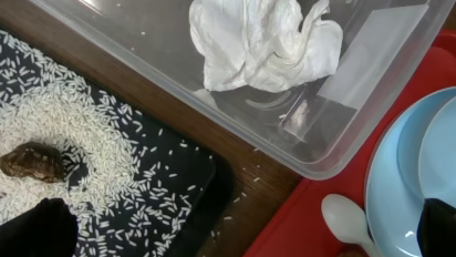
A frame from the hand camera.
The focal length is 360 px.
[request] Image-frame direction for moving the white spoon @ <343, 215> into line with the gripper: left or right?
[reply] left
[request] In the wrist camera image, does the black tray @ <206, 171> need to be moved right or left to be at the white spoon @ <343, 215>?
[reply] right
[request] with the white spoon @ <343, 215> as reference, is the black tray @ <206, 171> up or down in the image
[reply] up
